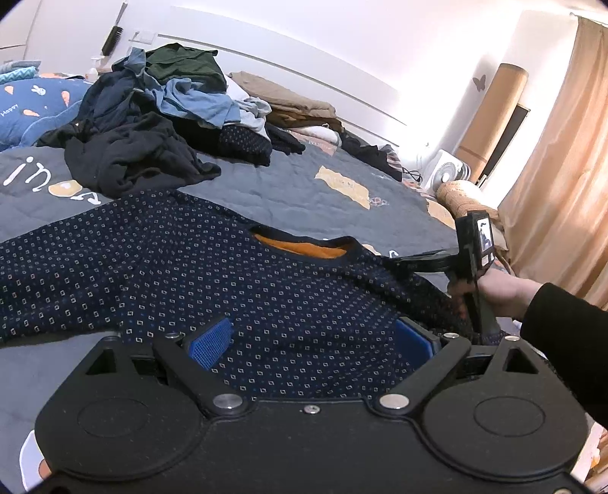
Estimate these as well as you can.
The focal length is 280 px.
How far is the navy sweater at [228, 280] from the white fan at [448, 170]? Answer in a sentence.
The vector from the navy sweater at [228, 280] to the white fan at [448, 170] has a length of 191.5 cm.
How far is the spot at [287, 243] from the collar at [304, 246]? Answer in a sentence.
The vector from the spot at [287, 243] to the collar at [304, 246] has a length of 2.6 cm.
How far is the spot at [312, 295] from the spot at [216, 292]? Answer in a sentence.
The vector from the spot at [312, 295] to the spot at [216, 292] has a length of 11.2 cm.
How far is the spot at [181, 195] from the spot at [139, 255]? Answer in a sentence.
The vector from the spot at [181, 195] to the spot at [139, 255] has a length of 14.8 cm.
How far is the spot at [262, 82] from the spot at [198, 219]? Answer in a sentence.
The vector from the spot at [262, 82] to the spot at [198, 219] has a length of 114.8 cm.
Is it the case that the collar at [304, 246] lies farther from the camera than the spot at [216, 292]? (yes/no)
Yes.
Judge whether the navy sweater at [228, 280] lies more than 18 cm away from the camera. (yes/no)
Yes.
